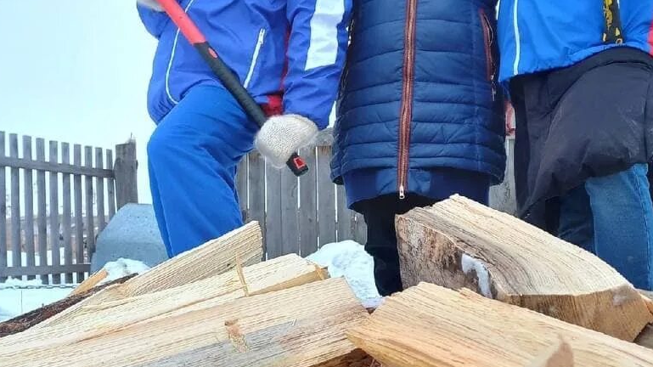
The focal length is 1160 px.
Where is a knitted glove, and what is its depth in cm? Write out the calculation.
Position in the image: (284, 138)
Edges: (258, 151), (311, 121)
Apparent span = sqrt((311 - 258)^2 + (151 - 121)^2) = 61 px
Real span: about 13.6 cm
Distance = focal length * real span / apparent span = 1160 * 13.6 / 61 = 258.6 cm
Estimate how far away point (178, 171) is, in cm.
257.1
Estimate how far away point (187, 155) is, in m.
2.584
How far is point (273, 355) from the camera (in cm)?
161.9
